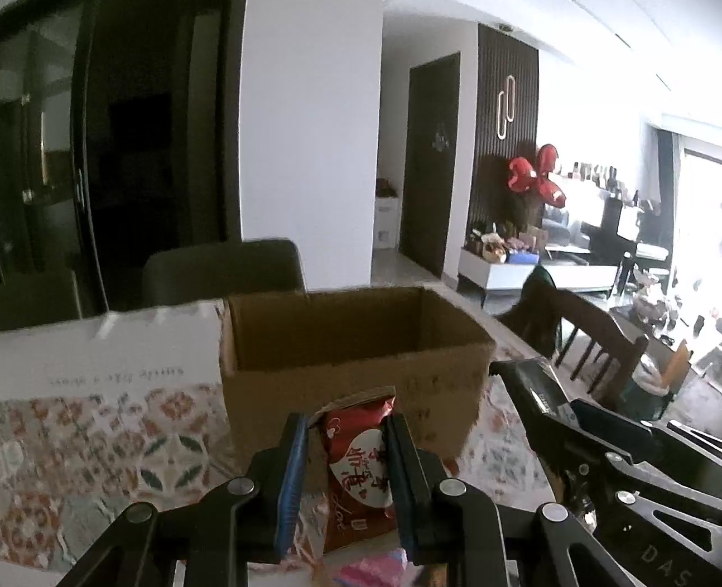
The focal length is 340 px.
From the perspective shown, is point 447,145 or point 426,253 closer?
point 447,145

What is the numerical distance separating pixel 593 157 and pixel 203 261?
3712mm

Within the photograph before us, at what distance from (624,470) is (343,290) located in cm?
32.0

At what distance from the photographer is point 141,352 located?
1.625ft

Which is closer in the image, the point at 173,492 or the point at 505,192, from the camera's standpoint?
the point at 173,492

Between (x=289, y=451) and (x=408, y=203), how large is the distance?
144.96 inches

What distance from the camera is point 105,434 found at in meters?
0.316

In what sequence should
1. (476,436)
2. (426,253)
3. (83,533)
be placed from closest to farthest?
(83,533) → (476,436) → (426,253)

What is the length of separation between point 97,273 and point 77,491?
145.0 centimetres

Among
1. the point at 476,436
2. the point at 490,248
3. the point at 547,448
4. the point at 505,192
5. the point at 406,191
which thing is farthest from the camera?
the point at 406,191

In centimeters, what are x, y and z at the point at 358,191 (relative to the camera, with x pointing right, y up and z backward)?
(-0.8, 46.0, -149.4)

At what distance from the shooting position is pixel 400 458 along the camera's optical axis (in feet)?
0.288

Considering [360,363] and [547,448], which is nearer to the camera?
[547,448]

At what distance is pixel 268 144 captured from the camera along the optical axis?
127.7 centimetres

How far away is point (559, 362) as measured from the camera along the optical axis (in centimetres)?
68.7

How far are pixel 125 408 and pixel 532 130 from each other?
3.173m

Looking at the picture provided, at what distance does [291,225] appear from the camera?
4.743ft

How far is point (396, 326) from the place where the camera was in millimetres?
412

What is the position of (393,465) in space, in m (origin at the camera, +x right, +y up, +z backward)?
(0.010, -0.049, -0.089)

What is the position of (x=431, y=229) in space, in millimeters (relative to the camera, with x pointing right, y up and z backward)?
(671, 622, -3197)

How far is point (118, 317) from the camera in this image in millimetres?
608

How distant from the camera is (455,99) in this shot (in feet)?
8.409

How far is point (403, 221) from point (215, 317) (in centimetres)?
328.8
